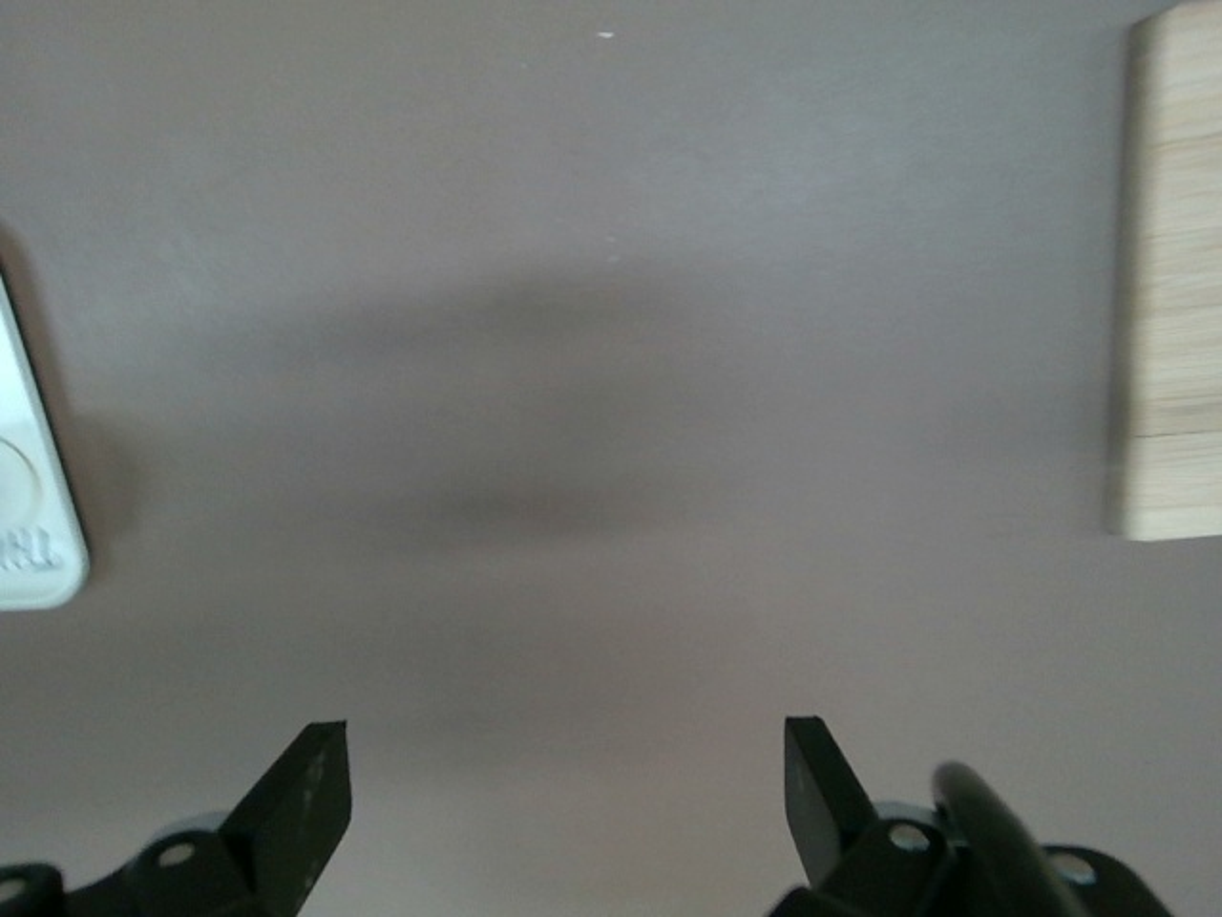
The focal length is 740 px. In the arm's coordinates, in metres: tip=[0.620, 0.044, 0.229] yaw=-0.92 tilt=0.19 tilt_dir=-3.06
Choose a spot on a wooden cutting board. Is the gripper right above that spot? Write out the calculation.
Wooden cutting board: pixel (1169, 497)
Spot straight below the gripper: (635, 454)
Offset right in the image ≈ 0.262 m
Offset up in the image ≈ -0.014 m
Image right, in the arm's axes = (cos(yaw), sin(yaw)) = (cos(-0.92), sin(-0.92)) = (0.606, -0.796)
Image up, in the arm's axes = (-sin(yaw), cos(yaw)) = (0.796, 0.606)
Move = offset right * image right + offset up * image up = 0.262 * (0.606, -0.796) + (-0.014) * (0.796, 0.606) = (0.148, -0.217) m
Goal = tip + move = (0.620, 0.044) + (0.148, -0.217) = (0.768, -0.173) m
Distance to move = sqrt(0.148^2 + (-0.217)^2) = 0.263 m
Lined up (within 0.02 m)? 0.263 >= 0.02, so no
